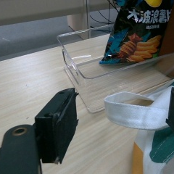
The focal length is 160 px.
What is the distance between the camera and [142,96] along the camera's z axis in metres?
0.263

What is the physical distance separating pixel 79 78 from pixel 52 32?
6.362 ft

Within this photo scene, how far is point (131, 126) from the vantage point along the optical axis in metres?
0.154

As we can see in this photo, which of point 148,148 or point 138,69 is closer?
point 148,148

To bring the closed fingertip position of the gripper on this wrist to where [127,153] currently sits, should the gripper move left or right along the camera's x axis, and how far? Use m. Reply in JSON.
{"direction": "right", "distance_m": 0.031}

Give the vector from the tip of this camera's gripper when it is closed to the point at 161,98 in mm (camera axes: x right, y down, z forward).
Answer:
(63, 7, 67)

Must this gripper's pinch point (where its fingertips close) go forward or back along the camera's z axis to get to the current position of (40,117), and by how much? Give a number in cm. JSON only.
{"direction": "back", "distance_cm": 4.1}

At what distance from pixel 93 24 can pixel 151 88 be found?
1978mm

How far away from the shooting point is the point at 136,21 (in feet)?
0.900

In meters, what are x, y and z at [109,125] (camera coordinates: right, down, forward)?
(0.038, 0.063, 0.254)

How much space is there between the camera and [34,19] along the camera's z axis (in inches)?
56.26

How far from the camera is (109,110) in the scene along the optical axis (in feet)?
0.600

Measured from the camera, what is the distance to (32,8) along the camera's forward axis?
136.6cm

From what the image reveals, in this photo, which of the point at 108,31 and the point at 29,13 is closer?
the point at 108,31

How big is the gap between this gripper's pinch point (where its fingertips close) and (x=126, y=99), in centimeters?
15.1

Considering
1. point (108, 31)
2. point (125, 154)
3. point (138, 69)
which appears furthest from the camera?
point (108, 31)

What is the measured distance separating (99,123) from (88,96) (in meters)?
0.051

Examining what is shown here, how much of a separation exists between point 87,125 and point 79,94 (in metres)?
0.068

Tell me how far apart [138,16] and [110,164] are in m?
0.243

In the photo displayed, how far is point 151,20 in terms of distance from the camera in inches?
10.67

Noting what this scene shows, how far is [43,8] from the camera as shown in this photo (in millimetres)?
1400

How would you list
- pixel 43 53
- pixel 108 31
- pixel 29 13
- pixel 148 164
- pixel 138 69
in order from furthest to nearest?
pixel 29 13
pixel 43 53
pixel 108 31
pixel 138 69
pixel 148 164

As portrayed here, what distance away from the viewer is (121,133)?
24.1 cm

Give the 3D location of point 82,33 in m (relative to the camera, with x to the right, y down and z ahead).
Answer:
(-0.009, -0.114, 0.337)

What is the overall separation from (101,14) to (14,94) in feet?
6.764

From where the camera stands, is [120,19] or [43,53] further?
[43,53]

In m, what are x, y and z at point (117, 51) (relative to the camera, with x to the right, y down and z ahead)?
(0.066, -0.076, 0.329)
